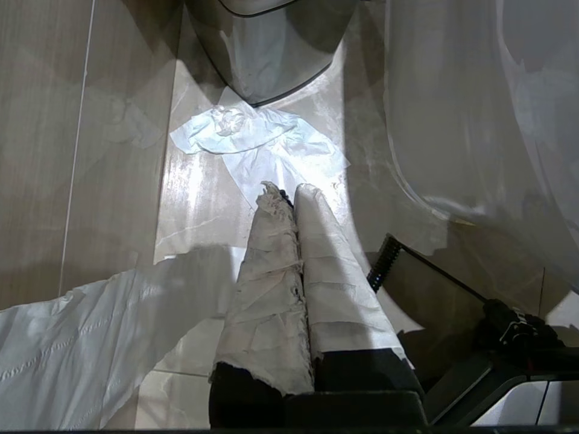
### How far from the camera would you say point (447, 361) is?
around 67.9 centimetres

### What distance is point (68, 135) from the camera at?
around 34.1 centimetres

### camera to point (567, 336) distance pls
around 70.2 centimetres

### Checking: how far is point (506, 39) from point (68, 135)?
around 37.6 centimetres

### How far is point (212, 35) from me, looking through this camera?
around 56.1 centimetres

### How far are point (567, 336) and point (447, 361) from each other?
around 20.9 centimetres

